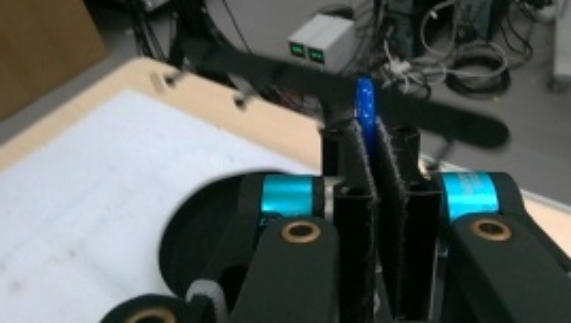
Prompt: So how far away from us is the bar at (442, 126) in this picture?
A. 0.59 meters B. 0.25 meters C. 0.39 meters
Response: B

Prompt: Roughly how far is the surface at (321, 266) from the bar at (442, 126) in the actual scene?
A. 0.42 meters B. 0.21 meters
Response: B

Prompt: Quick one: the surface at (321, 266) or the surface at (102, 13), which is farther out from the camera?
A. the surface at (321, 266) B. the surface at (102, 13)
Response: B

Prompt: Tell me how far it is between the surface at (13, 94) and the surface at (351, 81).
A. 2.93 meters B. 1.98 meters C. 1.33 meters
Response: B

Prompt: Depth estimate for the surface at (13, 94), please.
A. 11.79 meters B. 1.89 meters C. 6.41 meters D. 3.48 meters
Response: B

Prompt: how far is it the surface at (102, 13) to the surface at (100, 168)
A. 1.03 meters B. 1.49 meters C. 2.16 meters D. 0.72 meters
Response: C

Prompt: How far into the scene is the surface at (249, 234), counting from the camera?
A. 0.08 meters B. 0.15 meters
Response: A

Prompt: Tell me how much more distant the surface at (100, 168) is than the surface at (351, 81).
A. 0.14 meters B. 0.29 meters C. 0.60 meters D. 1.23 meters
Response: B

